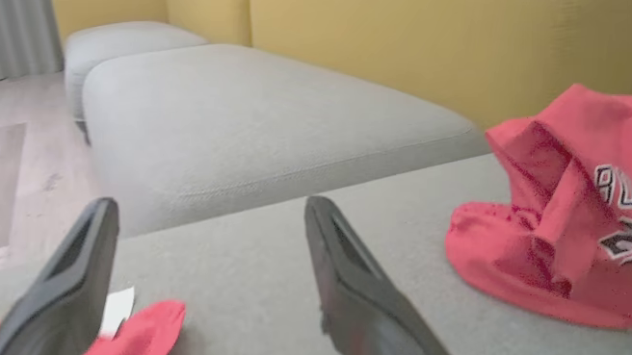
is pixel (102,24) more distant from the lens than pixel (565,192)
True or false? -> true
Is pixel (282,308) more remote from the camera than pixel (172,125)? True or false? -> false
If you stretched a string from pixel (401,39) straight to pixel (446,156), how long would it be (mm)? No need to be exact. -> 341mm
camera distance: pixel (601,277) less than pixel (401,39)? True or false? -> true
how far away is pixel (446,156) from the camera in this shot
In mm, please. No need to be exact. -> 750mm
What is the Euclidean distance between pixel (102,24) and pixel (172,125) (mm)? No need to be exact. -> 2287mm
